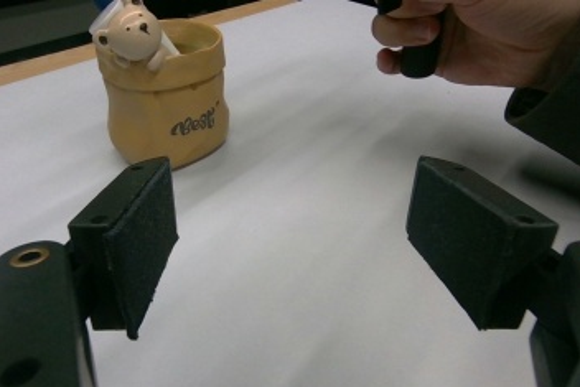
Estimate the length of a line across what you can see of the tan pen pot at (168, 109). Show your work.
True size ≈ 7.3 cm
Edges: (109, 103), (223, 86)
Size in the image = sqrt((223 - 109)^2 + (103 - 86)^2) = 115 px
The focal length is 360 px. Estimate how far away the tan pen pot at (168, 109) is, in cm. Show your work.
Depth = focal length * true size / size in the image = 360 * 7.3 / 115 = 22.9 cm
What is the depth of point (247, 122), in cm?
30.0
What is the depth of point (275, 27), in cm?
48.2
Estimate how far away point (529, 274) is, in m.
0.076
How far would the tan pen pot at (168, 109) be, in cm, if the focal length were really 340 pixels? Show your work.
Depth = focal length * true size / size in the image = 340 * 7.3 / 115 = 21.6 cm
